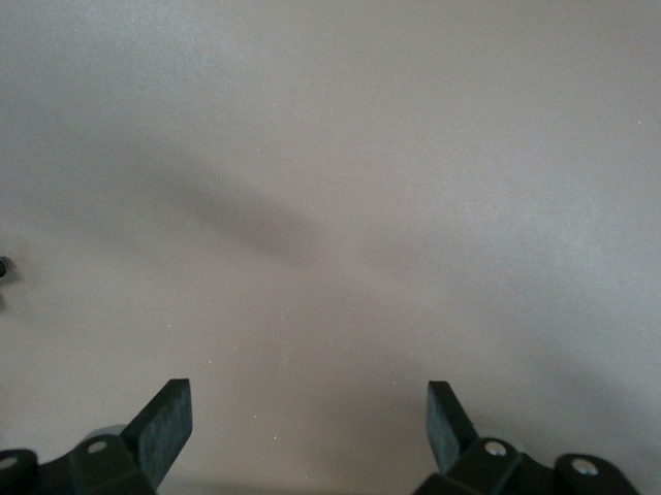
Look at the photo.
Estimate depth: point (x=543, y=281). [metres] Number only.
Answer: 0.294
what is distance between point (x=384, y=352) and point (x=502, y=164)
[metres] Number only.
Answer: 0.162
Find the distance between point (x=384, y=352) and the camera. [metres] Number only.
Answer: 0.310
